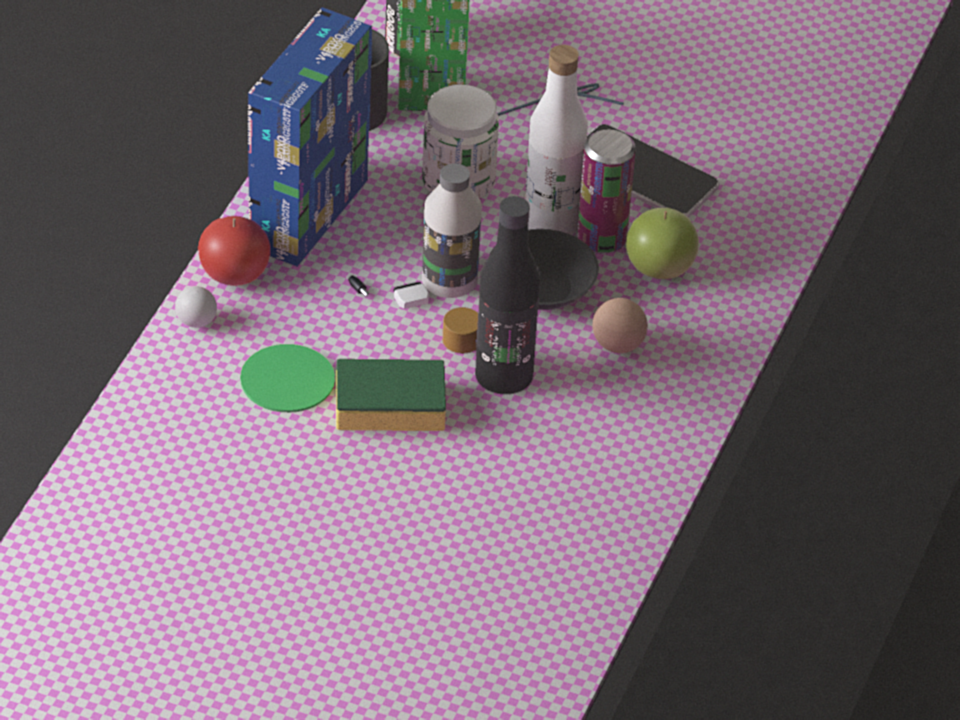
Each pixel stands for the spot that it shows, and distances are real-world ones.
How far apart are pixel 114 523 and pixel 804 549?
736 millimetres

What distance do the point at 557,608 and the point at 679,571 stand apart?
32.0 centimetres

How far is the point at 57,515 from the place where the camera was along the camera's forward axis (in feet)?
13.445

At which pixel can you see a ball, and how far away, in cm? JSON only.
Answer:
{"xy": [620, 325], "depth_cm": 425.5}

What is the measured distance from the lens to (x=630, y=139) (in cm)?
433.2

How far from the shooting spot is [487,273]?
415.3 centimetres

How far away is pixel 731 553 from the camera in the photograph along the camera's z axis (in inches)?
154.74

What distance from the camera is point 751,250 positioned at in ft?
14.487

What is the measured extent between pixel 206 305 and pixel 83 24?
1.711 m

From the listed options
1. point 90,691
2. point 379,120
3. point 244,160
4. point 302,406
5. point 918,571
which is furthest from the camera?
point 244,160

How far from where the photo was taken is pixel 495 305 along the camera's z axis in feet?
13.657

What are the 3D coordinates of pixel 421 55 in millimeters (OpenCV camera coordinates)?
(-63, -328, 4499)

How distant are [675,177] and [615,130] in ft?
0.533

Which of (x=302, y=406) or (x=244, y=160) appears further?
(x=244, y=160)

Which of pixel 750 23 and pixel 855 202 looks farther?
pixel 750 23

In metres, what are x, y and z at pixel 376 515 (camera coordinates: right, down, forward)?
(-0.102, 0.153, 4.116)

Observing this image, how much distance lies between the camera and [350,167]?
4.407 meters

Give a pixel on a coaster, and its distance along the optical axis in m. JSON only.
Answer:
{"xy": [287, 378], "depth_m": 4.243}

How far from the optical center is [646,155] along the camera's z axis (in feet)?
14.782
